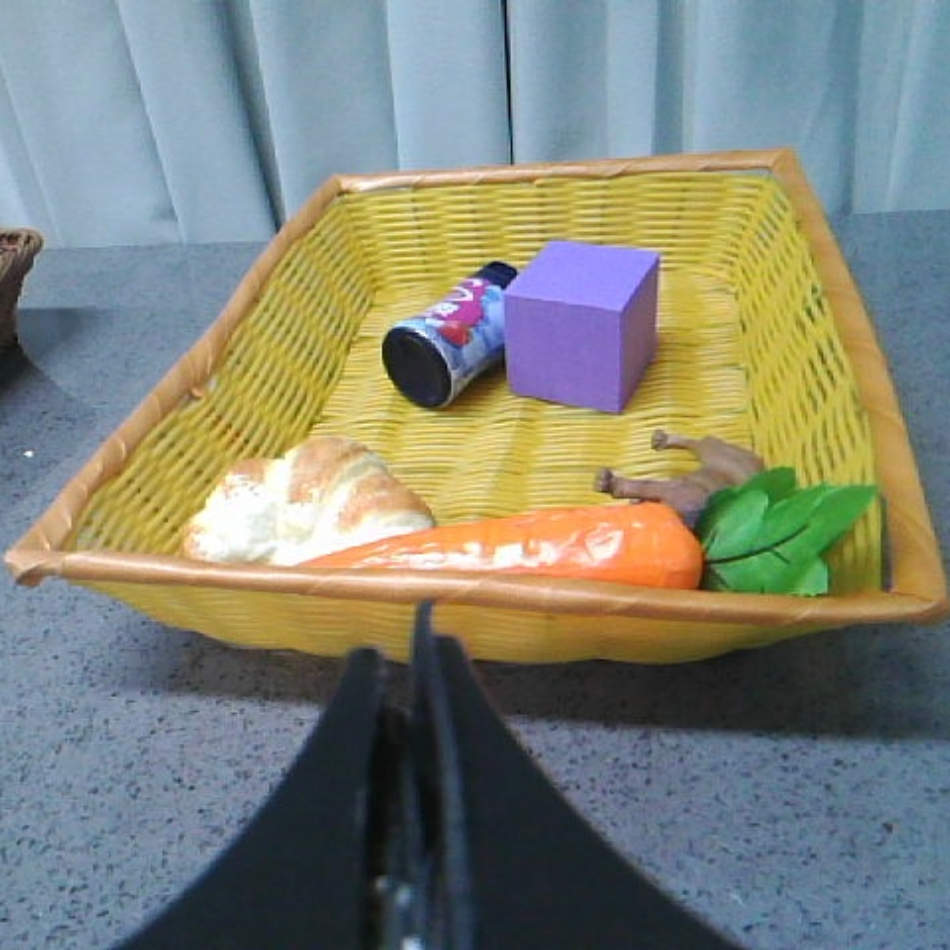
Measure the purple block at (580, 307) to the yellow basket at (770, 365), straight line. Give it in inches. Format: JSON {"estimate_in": 4}
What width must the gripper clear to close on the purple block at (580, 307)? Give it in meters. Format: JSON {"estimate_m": 0.08}
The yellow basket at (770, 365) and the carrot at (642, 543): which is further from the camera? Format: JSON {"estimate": "yellow basket"}
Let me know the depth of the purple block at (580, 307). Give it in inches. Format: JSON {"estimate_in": 18}
